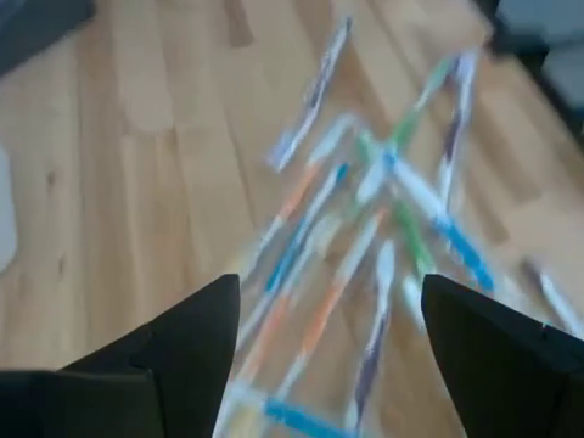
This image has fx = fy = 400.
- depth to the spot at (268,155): 32 centimeters
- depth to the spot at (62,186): 31 centimeters
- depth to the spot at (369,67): 36 centimeters
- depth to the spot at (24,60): 37 centimeters
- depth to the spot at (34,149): 33 centimeters
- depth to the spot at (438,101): 34 centimeters
